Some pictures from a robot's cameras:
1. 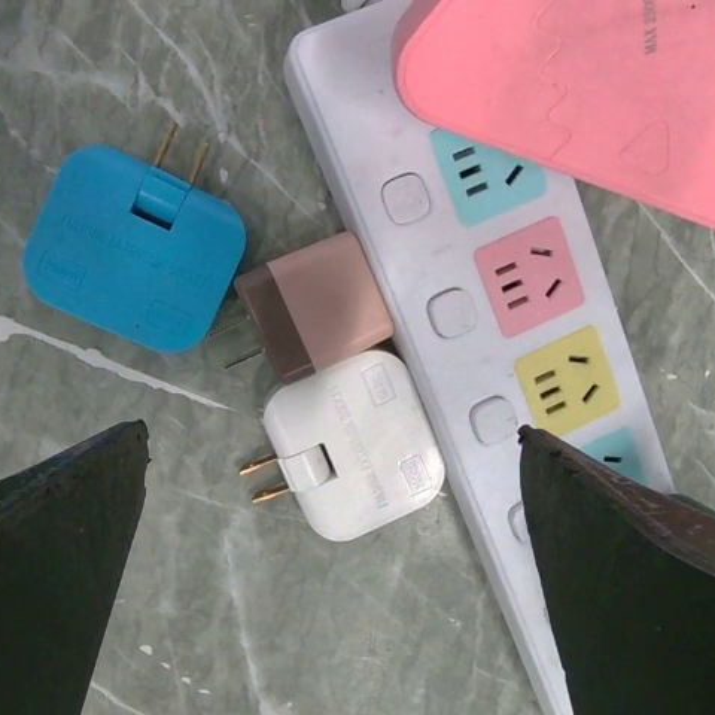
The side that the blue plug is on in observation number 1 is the left.
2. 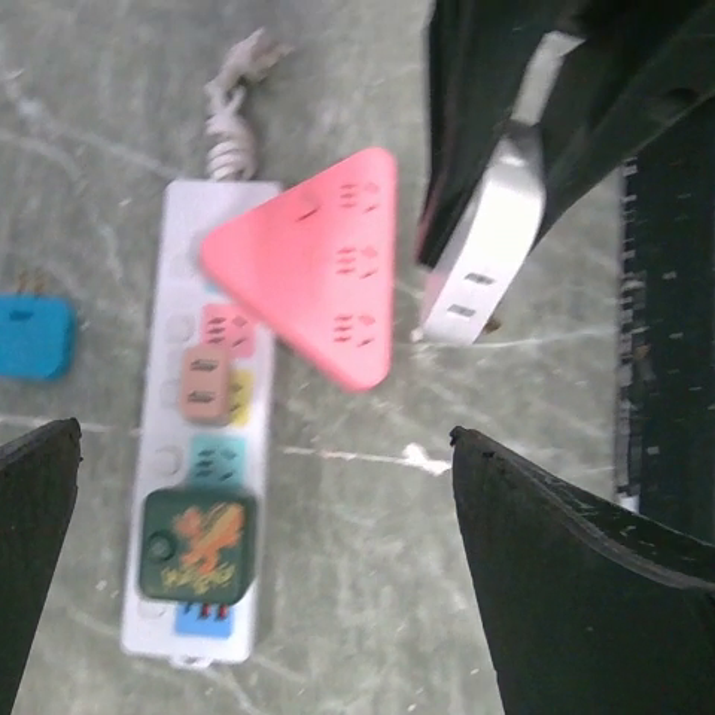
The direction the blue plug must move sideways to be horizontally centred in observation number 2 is right.
